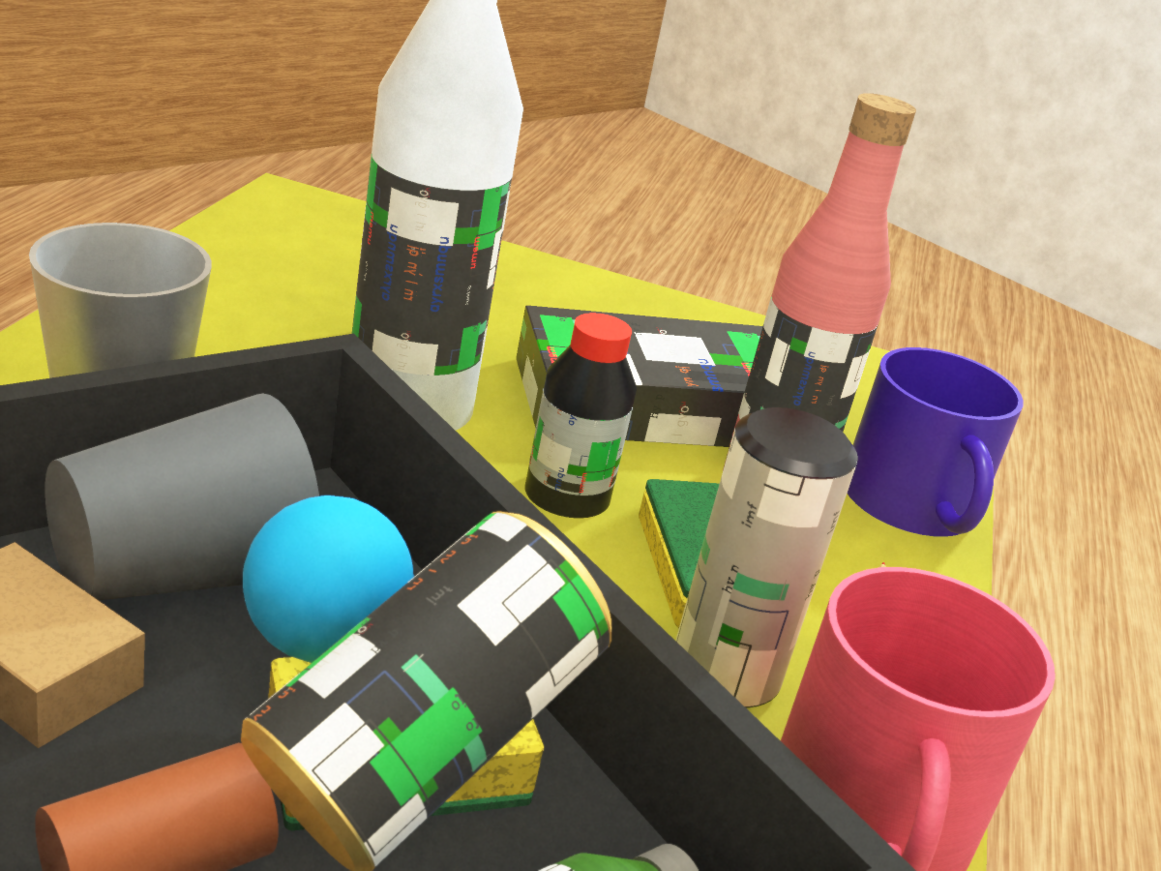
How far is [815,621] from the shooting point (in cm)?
68.8

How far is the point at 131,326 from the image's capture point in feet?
2.10

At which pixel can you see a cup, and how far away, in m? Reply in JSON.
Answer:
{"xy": [176, 499], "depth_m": 0.559}

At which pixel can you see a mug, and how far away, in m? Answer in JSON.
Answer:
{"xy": [910, 732], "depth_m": 0.498}

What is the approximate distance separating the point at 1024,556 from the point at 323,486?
6.094 feet

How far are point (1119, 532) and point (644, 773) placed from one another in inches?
84.23

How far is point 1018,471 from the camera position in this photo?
101.81 inches

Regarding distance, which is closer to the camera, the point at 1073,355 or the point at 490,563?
the point at 490,563

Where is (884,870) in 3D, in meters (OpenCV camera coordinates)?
(0.101, 0.144, 0.448)

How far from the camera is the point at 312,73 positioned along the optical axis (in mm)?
3258

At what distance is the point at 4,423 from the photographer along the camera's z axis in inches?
23.44

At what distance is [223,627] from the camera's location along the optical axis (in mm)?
598

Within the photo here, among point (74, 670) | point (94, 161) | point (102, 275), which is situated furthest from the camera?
point (94, 161)

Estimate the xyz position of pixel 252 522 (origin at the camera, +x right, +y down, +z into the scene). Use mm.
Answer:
(-140, 37, 574)

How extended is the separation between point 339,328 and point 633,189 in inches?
108.55

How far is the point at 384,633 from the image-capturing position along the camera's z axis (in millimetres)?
454

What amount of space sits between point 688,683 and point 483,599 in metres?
0.10

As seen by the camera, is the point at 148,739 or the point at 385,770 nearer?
the point at 385,770

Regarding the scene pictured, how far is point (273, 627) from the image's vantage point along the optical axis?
0.52 metres
